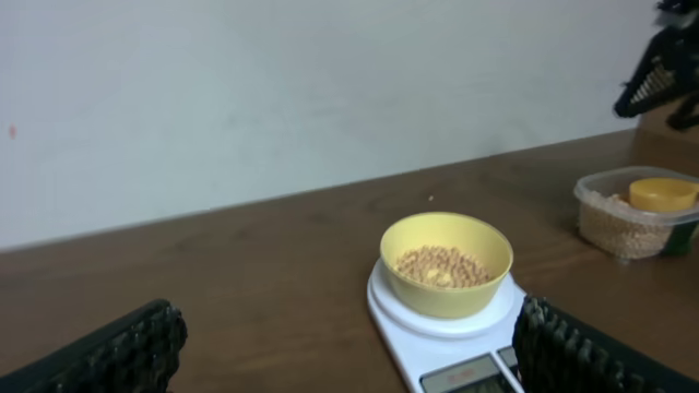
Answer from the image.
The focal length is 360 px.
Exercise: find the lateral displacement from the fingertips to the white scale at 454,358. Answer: It comes to 8.5 centimeters right.
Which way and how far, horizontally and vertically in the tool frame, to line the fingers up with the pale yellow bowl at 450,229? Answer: You'd move 10.5 centimeters right and 12.6 centimeters down.
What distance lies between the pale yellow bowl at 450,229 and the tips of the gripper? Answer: Looks like 30.3 centimeters.
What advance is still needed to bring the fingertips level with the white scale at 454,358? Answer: 13.2 centimeters more.
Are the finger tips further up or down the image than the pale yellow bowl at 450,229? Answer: The finger tips are further down in the image.
